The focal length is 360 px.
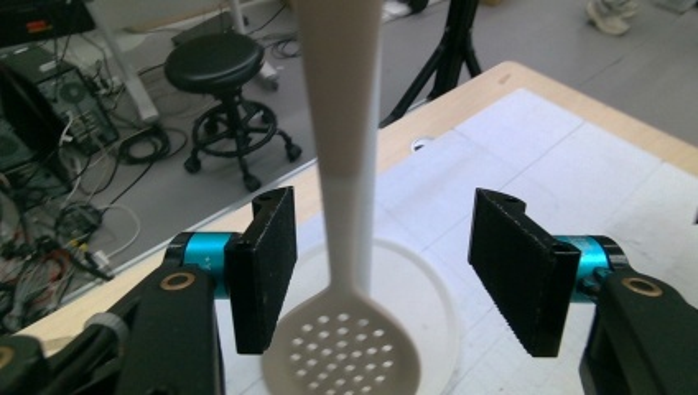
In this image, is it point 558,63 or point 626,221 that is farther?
point 558,63

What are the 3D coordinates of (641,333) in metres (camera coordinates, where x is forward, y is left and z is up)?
(0.055, -0.046, -0.021)

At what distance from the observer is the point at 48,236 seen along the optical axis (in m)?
1.194

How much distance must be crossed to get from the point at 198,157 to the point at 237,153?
277mm

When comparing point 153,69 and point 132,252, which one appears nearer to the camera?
point 132,252

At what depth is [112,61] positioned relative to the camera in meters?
1.833

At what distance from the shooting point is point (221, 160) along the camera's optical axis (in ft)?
4.729

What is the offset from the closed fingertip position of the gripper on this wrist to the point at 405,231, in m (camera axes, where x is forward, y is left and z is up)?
(0.349, -0.063, -0.036)

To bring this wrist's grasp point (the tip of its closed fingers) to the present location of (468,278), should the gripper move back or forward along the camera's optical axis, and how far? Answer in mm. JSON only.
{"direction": "forward", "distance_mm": 306}

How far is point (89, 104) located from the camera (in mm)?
1328

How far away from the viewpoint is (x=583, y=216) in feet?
1.566

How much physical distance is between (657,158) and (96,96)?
1.673 metres

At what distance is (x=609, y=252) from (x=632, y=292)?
1.6 cm

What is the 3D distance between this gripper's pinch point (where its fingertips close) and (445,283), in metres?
0.320

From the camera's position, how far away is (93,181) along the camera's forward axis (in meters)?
1.373

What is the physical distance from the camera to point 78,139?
1341 millimetres

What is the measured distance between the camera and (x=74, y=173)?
4.407 feet

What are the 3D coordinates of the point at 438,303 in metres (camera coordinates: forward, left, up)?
(0.390, -0.098, -0.116)

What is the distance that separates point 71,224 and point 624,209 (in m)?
1.541

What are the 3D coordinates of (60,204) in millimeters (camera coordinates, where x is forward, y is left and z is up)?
(1284, 1048, -27)

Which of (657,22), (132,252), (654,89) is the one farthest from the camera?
(657,22)

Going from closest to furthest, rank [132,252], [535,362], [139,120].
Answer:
1. [535,362]
2. [132,252]
3. [139,120]

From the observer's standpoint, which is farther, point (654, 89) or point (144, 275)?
point (654, 89)

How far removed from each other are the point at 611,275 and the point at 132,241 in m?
1.397

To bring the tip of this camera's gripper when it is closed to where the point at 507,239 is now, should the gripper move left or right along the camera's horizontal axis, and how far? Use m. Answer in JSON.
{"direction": "right", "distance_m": 0.030}

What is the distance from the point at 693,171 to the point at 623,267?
2.166 ft

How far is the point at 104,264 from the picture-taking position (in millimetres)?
1152
